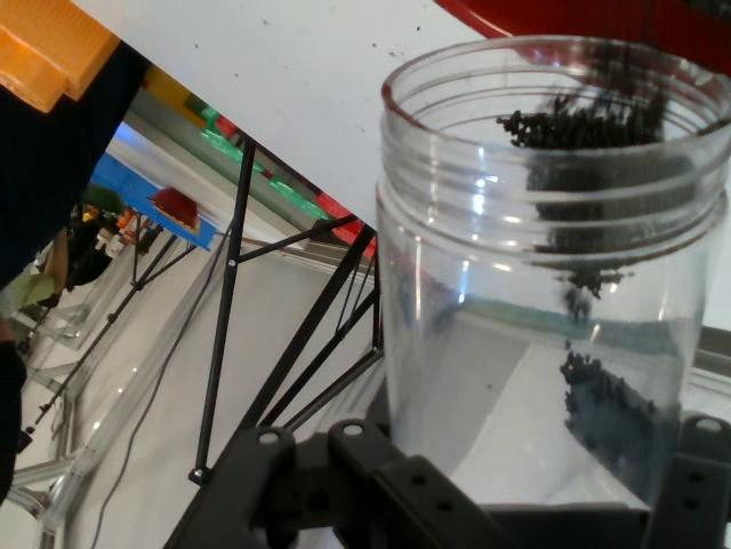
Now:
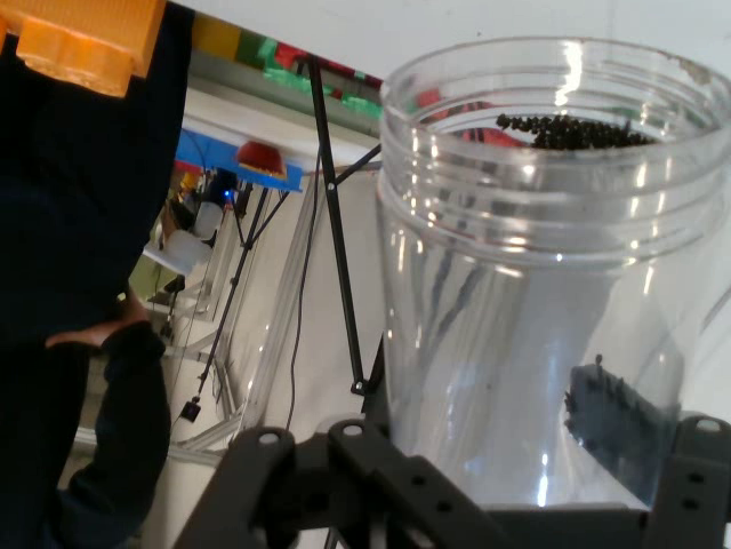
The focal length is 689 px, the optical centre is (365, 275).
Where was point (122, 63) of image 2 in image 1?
[56, 81]
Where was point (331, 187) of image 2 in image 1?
[232, 263]
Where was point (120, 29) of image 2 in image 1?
[64, 49]
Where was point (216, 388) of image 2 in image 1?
[57, 423]
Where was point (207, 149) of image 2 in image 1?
[125, 181]
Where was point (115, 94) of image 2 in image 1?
[38, 107]
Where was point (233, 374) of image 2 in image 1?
[80, 412]
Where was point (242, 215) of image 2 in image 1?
[143, 253]
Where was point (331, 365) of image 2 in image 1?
[184, 433]
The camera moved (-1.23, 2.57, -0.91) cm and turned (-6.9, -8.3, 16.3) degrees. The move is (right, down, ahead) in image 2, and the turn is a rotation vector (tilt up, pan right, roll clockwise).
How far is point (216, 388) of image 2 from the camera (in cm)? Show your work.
Same point in image 1: (57, 423)
Lens distortion: small
Without the rotation = (57, 423) rotated by (6.9, 8.3, -16.3) degrees = (213, 395)
Parallax in y = 395 − 388 = 7 px, too small to triangulate
Estimated depth ≈ 460.4 cm
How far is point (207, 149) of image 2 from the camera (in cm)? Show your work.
Same point in image 1: (125, 181)
Lens distortion: small
Without the rotation = (125, 181) rotated by (6.9, 8.3, -16.3) degrees = (200, 158)
Parallax in y = 158 − 149 = 9 px, too small to triangulate
Estimated depth ≈ 213.9 cm
